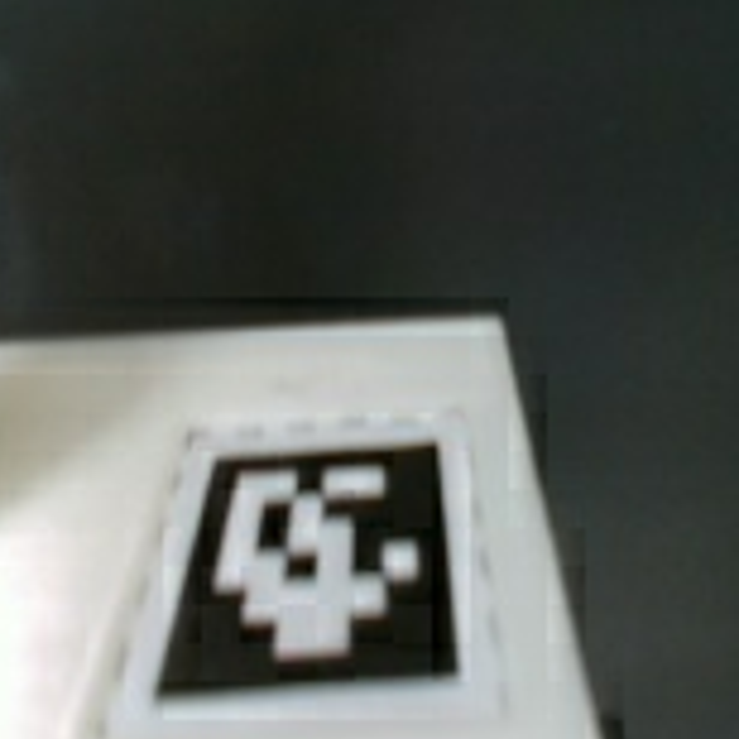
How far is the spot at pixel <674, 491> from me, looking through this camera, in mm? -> 149
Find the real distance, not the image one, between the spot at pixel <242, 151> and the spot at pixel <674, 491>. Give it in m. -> 0.092
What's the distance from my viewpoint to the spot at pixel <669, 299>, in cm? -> 14.2
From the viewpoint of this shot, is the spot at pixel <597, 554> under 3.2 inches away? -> Nope
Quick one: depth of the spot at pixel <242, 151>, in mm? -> 136
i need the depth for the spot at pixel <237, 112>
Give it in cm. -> 13.5
